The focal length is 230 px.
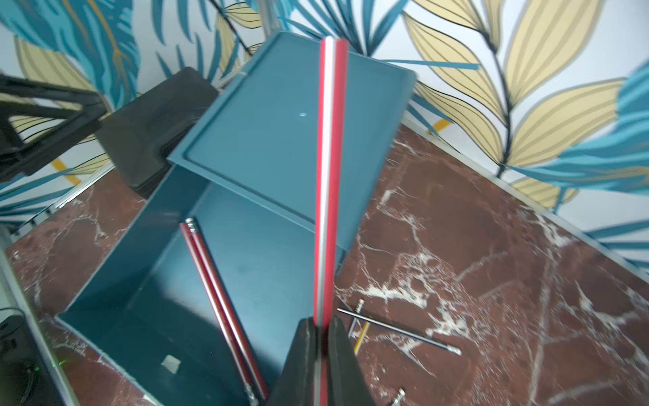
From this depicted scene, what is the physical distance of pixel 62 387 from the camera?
13.04 inches

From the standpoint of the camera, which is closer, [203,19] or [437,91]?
[437,91]

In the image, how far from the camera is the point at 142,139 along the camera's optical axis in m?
0.426

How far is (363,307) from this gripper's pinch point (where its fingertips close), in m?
0.303

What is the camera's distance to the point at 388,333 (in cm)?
35.4

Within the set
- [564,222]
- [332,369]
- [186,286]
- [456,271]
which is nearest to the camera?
[332,369]

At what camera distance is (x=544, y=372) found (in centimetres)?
33.0

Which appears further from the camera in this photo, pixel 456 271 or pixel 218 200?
pixel 456 271

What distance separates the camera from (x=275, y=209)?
0.193 meters

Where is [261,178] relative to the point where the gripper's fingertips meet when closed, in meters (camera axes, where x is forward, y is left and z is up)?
(0.114, 0.053, 0.069)

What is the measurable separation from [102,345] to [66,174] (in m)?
0.518

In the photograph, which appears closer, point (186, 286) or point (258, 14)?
point (186, 286)

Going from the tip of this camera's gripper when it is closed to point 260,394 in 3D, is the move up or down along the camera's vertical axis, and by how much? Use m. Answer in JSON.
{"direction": "down", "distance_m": 0.115}

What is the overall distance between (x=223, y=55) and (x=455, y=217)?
2.176ft

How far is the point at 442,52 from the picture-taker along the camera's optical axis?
395 millimetres

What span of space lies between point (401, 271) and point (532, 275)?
0.217m

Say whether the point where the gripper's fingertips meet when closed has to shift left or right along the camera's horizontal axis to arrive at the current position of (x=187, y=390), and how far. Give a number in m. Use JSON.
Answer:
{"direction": "left", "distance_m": 0.107}

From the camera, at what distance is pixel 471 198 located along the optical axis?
43.6 cm

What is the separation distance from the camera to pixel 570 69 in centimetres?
30.3

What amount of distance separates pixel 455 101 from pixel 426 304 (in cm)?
34.9

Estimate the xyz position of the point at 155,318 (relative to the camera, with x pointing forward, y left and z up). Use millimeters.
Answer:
(237, 170, -115)

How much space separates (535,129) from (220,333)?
532 millimetres

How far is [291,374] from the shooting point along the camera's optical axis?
6.5 centimetres

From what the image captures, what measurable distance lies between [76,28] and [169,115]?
0.573 ft

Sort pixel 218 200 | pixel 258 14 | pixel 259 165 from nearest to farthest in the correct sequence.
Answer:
pixel 259 165
pixel 218 200
pixel 258 14

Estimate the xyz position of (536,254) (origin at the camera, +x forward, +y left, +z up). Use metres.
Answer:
(0.394, -0.377, -0.088)

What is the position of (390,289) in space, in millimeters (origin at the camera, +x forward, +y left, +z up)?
(377, -119, -138)
